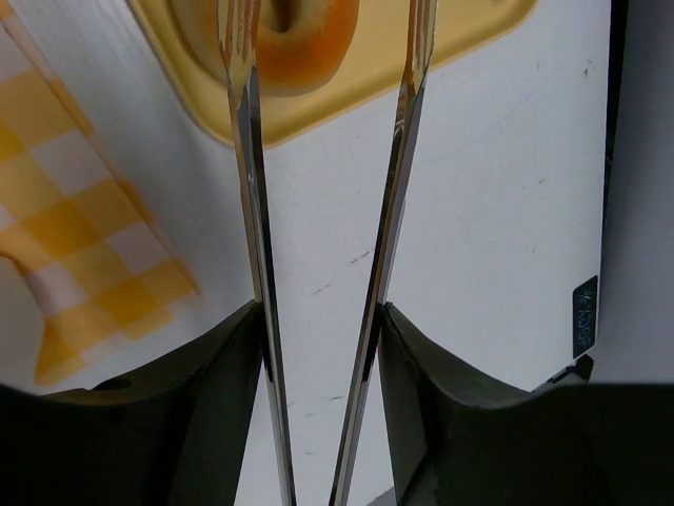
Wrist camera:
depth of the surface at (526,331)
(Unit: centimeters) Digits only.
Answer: 40
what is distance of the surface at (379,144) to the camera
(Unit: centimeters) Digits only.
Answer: 26
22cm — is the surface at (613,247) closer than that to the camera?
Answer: no
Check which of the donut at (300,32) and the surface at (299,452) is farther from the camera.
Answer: surface at (299,452)
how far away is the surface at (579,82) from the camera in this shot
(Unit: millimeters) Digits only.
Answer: 297
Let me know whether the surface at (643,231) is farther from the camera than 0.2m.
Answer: yes
